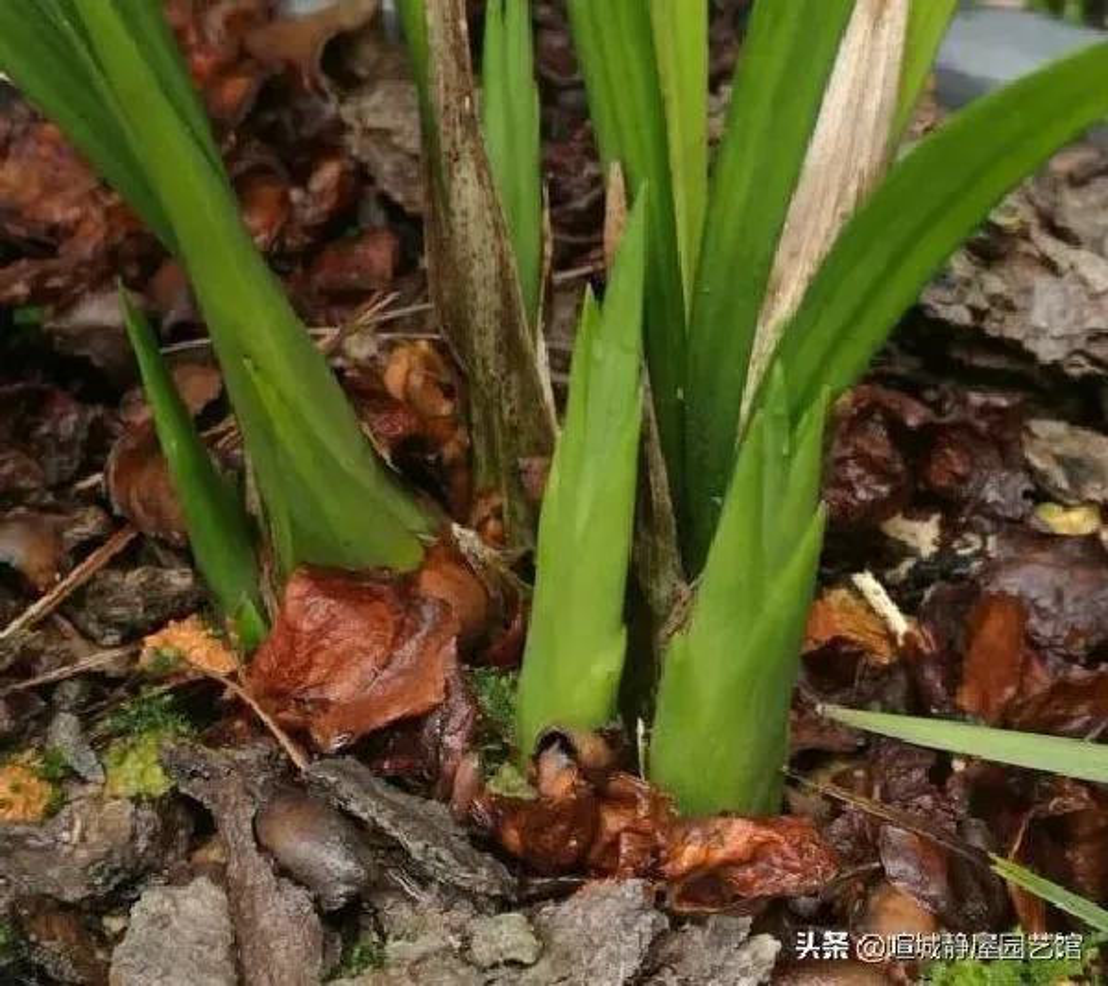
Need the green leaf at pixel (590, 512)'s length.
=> 7.0cm.
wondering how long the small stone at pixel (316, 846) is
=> 1.7cm.
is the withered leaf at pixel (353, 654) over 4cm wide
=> No.
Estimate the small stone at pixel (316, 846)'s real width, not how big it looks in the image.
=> 1.0cm.
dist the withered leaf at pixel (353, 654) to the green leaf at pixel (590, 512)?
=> 4.9cm.
